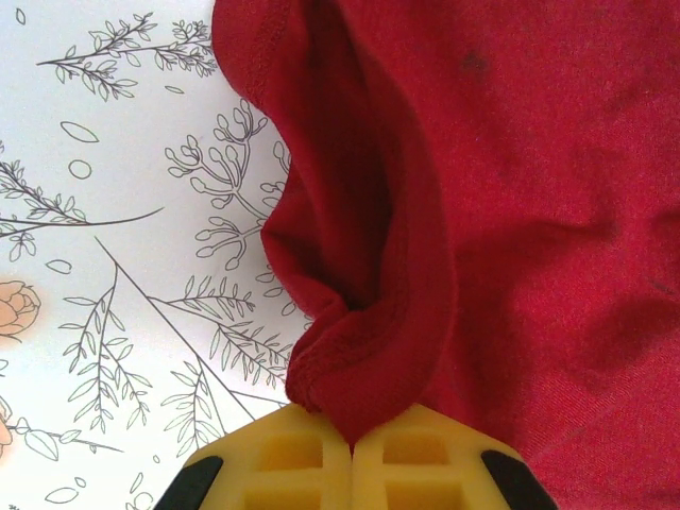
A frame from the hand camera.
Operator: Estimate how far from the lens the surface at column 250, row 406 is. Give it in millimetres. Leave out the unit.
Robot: 136
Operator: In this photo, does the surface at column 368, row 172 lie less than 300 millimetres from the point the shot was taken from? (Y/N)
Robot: Y
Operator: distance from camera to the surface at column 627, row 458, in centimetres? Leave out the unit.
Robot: 15.8
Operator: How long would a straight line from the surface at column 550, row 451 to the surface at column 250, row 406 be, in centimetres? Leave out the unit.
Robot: 10.9
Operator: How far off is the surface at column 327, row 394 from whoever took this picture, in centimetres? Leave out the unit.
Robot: 7.7
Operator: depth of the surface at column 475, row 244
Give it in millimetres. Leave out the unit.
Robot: 150
